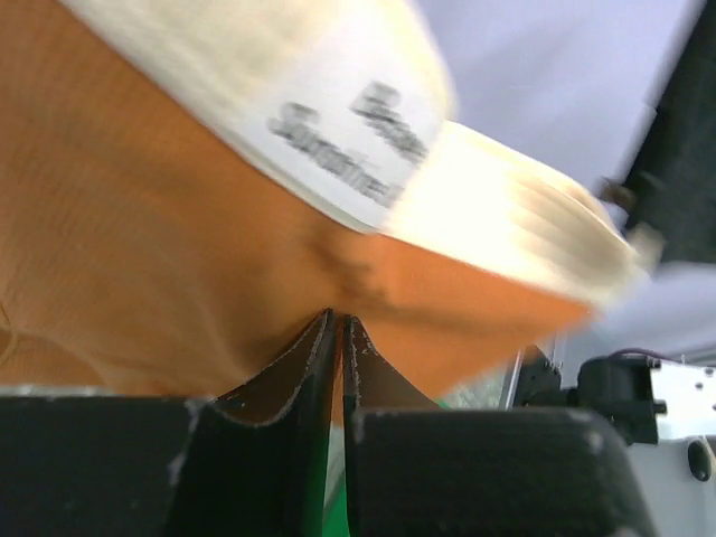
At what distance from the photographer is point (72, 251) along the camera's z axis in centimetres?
14.2

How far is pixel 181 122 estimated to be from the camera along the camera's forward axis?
118 millimetres

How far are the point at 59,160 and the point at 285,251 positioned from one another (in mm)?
69

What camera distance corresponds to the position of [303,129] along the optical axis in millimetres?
122

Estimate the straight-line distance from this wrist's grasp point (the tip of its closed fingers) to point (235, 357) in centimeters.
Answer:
4.2

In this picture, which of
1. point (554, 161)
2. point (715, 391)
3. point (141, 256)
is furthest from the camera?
point (554, 161)

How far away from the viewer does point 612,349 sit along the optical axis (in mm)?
755

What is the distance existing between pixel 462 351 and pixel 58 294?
0.148 meters

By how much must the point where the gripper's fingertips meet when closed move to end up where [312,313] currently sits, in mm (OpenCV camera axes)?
(-9, -3, 5)

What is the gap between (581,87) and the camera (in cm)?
54.4

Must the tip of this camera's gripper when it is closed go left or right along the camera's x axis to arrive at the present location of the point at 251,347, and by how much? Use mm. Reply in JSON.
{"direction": "left", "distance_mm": 32}

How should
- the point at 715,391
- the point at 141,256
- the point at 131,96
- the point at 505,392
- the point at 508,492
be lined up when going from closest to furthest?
the point at 508,492 → the point at 131,96 → the point at 141,256 → the point at 715,391 → the point at 505,392

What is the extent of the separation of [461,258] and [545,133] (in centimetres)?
53.3

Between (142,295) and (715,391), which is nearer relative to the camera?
(142,295)

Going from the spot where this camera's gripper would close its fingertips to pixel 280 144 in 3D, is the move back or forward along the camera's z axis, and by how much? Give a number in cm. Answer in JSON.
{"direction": "back", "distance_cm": 2.7}

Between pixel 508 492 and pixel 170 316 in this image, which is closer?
pixel 508 492

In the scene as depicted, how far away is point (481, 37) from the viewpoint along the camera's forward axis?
553 mm

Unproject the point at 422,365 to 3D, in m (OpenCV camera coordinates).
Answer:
(0.025, 0.036, 0.166)

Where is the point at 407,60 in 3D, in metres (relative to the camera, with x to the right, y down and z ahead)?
(0.014, -0.059, 0.122)

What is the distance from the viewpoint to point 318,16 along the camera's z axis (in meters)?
0.109

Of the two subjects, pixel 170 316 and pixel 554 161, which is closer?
pixel 170 316

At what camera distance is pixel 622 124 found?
1.806 ft

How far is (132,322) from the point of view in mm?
162

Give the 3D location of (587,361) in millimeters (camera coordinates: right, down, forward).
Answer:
(254, 99, 478)

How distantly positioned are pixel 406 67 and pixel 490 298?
0.080m

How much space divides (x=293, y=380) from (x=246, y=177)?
0.213 ft

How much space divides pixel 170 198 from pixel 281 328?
56 millimetres
